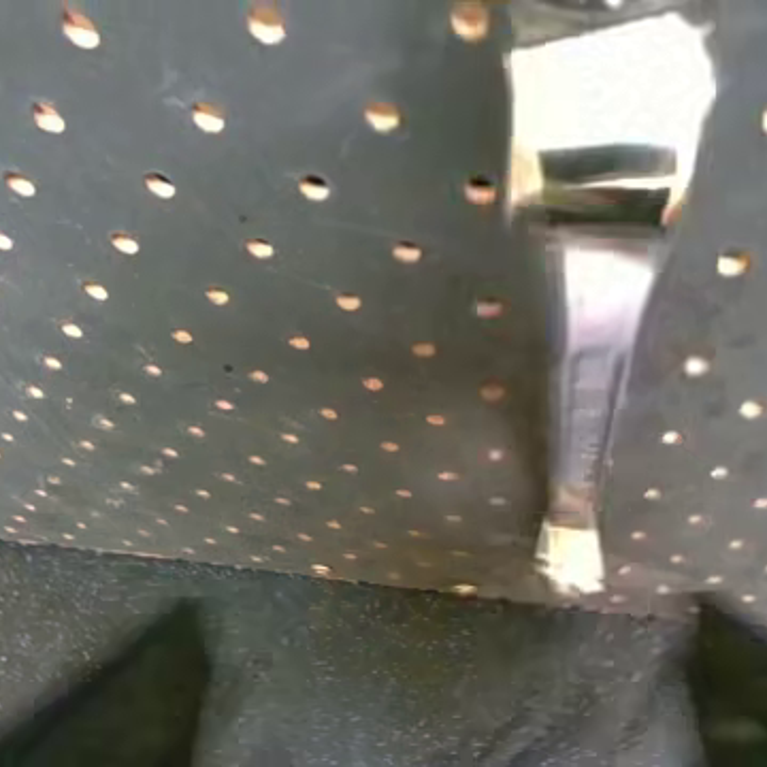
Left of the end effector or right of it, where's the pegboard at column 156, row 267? Left
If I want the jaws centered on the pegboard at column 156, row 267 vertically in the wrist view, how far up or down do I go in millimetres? 37mm up
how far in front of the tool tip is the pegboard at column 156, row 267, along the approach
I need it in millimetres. 51mm
